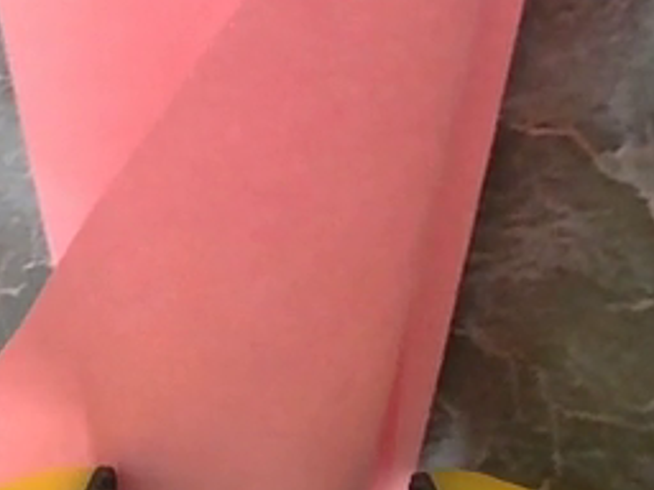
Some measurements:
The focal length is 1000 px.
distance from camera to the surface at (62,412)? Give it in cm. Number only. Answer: 11.0
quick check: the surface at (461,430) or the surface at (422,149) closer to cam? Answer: surface at (422,149)
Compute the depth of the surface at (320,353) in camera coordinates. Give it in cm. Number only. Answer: 8.9
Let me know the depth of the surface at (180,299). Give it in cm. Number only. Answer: 9.2
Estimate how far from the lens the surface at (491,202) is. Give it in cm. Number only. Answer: 9.0
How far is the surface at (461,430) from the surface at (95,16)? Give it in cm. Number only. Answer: 5.5
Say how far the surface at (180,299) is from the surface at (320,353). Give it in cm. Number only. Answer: 1.4
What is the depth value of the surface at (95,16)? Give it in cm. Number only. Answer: 10.0
